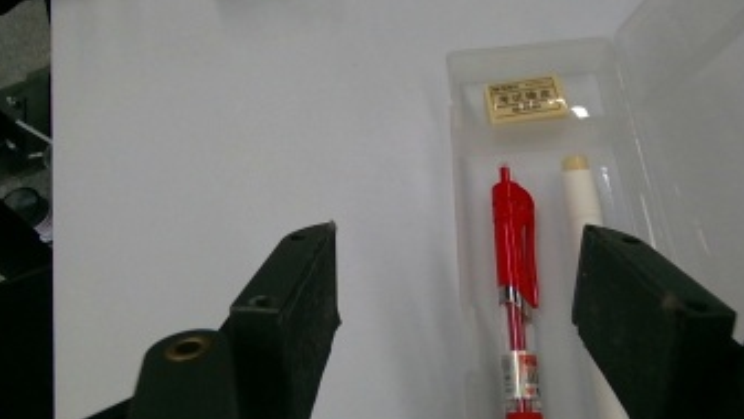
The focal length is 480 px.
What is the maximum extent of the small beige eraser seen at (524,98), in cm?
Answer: 3.4 centimetres
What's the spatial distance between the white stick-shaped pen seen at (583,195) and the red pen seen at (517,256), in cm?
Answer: 3.5 centimetres
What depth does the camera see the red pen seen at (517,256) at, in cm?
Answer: 17.8 centimetres
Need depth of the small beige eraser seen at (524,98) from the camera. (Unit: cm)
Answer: 20.6 centimetres
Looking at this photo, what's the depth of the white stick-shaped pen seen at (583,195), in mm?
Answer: 182 millimetres
